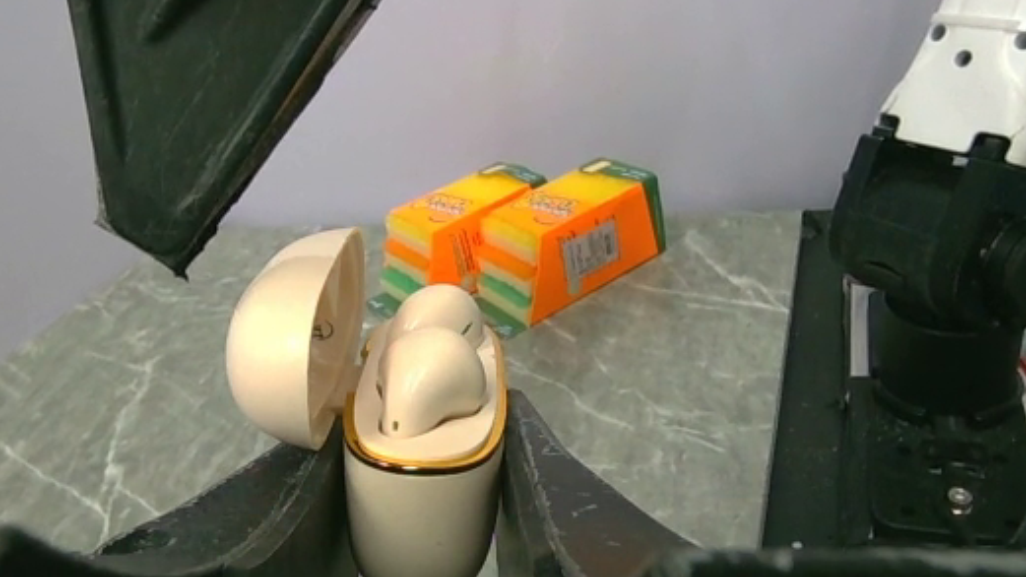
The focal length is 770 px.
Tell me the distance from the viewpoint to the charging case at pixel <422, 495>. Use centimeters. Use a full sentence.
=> The charging case at pixel <422, 495> lies at roughly 10 cm from the camera.
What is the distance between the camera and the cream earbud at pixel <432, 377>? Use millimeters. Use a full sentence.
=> The z-distance from the camera to the cream earbud at pixel <432, 377> is 106 mm.
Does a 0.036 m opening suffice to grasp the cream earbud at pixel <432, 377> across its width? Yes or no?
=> Yes.
